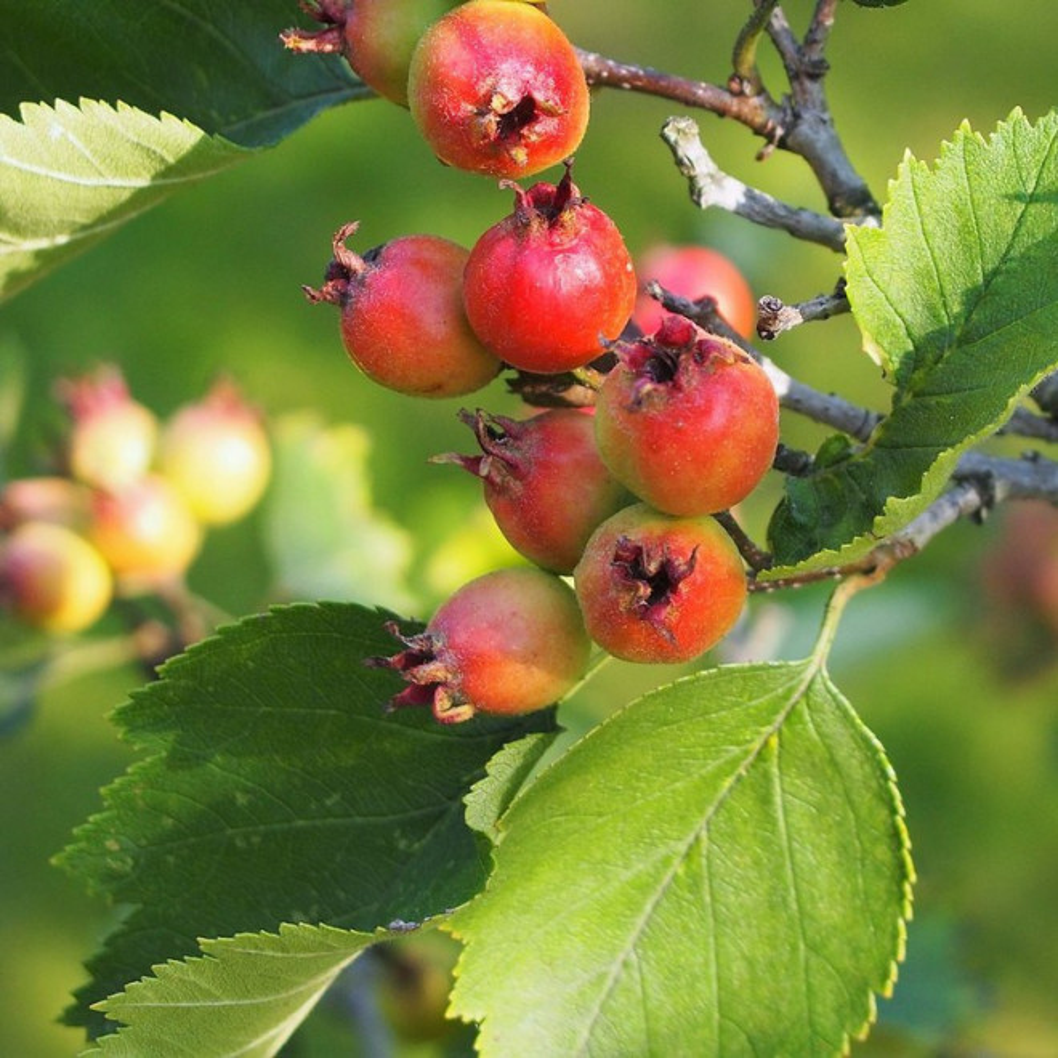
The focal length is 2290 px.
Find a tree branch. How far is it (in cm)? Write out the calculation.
Pixel: (757, 117)
Edges: (577, 50), (879, 210)
Size in pixels = √((879 − 577)² + (210 − 50)²) = 342 px
Physical size ≈ 3.2 cm
Distance from the camera = focal length × physical size / size in pixels = 2290 × 3.2 / 342 = 21.4 cm
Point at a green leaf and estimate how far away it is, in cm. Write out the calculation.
Pixel: (281, 792)
Edges: (84, 879), (550, 710)
Size in pixels = √((550 − 84)² + (879 − 710)²) = 496 px
Physical size ≈ 4.5 cm
Distance from the camera = focal length × physical size / size in pixels = 2290 × 4.5 / 496 = 20.8 cm
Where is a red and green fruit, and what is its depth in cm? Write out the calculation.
Pixel: (494, 648)
Edges: (391, 701), (579, 616)
Size in pixels = √((579 − 391)² + (701 − 616)²) = 206 px
Physical size ≈ 1.7 cm
Distance from the camera = focal length × physical size / size in pixels = 2290 × 1.7 / 206 = 18.9 cm
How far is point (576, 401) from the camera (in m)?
0.200
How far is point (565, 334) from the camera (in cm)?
18.6
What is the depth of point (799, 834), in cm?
19.1
